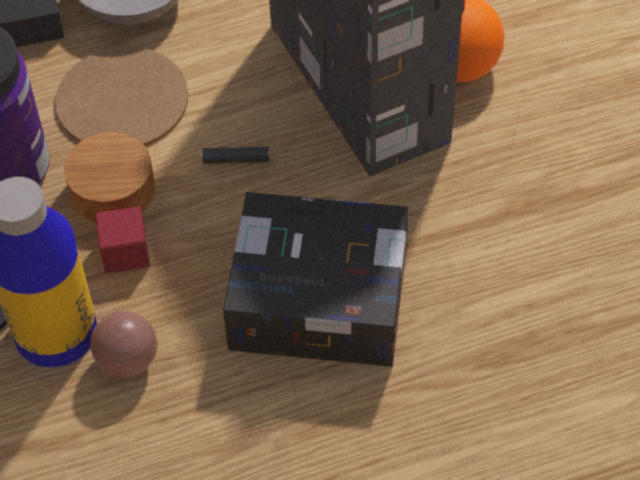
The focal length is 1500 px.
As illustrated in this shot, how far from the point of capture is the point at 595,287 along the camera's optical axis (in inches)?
36.82

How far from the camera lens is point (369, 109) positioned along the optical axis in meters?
0.933

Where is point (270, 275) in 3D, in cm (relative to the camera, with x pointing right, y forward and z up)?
(-2.9, 89.0, -2.1)

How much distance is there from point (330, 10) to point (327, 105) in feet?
0.323

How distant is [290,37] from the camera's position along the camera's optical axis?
3.387ft

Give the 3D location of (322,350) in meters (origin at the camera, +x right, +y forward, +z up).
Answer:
(0.002, 0.899, -0.066)

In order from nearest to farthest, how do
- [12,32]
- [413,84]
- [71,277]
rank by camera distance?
1. [71,277]
2. [413,84]
3. [12,32]

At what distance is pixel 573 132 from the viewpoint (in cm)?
100.7

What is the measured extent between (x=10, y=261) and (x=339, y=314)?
0.624ft

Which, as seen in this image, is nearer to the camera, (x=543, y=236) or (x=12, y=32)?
(x=543, y=236)

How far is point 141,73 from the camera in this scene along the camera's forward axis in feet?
3.408

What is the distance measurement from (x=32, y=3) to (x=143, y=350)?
301 mm

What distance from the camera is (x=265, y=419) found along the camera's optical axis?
2.907 ft

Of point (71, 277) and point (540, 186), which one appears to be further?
point (540, 186)

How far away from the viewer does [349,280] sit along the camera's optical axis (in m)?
0.887

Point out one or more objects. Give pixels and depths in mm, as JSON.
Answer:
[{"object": "battery", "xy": [235, 155], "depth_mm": 989}, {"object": "cylinder", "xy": [109, 174], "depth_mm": 962}]

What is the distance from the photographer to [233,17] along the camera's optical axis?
1073 mm

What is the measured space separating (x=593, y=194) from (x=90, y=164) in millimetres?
326
